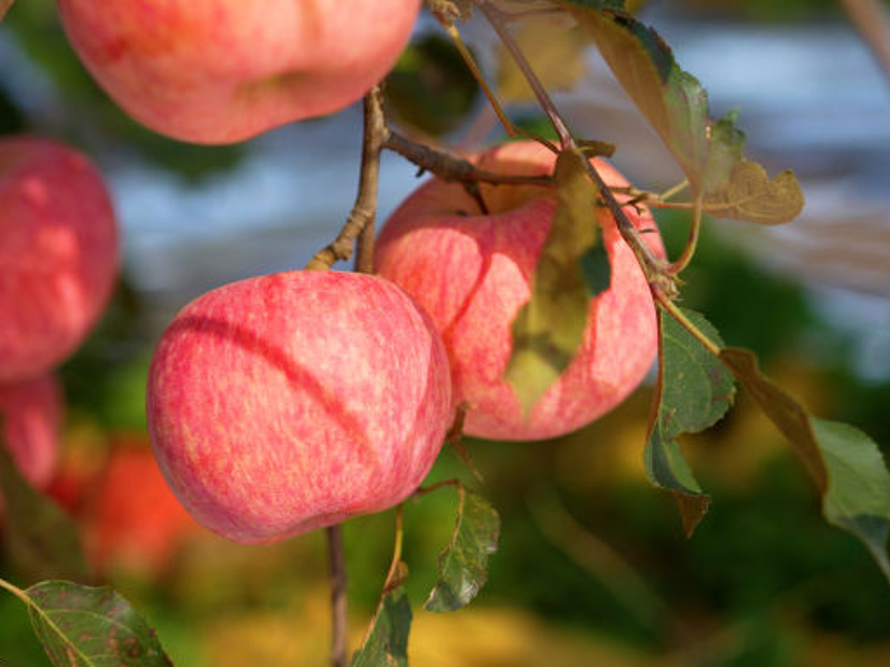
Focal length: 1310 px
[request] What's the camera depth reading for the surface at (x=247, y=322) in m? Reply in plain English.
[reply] 0.389 meters from the camera.
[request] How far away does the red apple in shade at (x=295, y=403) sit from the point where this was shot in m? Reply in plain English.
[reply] It's 0.384 meters away.
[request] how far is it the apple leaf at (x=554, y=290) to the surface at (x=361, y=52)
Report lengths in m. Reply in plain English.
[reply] Around 0.083 meters, point to point.
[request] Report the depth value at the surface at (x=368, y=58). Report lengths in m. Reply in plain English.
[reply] Roughly 0.352 meters.
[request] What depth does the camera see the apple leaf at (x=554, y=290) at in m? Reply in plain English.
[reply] It's about 0.330 meters away.
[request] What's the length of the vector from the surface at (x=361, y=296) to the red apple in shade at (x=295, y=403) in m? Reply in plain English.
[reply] About 0.038 meters.
